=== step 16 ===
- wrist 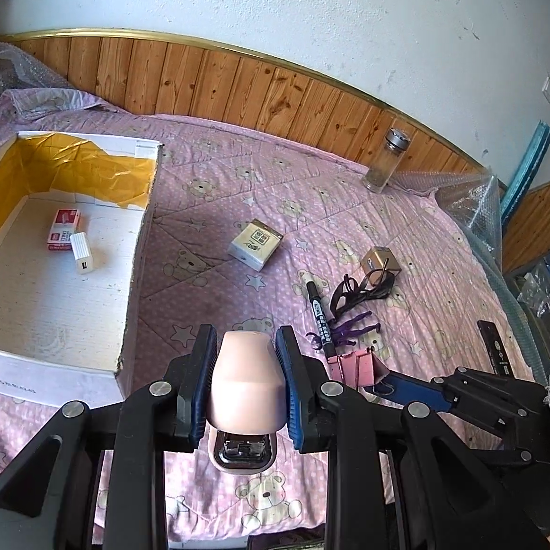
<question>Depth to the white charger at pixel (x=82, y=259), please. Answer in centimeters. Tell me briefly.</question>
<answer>Roughly 30.6 cm from the viewpoint.</answer>
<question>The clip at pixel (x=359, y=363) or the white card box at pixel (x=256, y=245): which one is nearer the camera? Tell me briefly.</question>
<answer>The clip is closer.</answer>
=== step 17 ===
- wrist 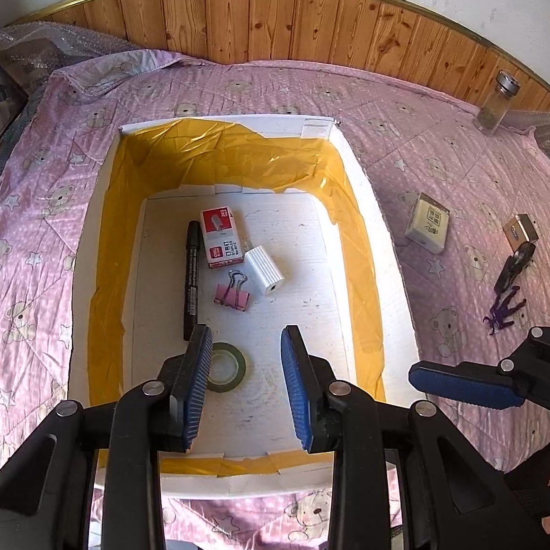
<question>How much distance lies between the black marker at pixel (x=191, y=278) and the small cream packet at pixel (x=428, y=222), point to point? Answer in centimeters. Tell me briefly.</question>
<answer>It comes to 30.5 cm.</answer>
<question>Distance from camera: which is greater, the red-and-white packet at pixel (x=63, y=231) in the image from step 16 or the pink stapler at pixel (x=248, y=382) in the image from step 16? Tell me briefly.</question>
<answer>That would be the red-and-white packet.</answer>
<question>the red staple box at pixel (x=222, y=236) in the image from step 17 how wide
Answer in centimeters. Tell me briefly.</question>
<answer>About 3.8 cm, judging by the image.</answer>
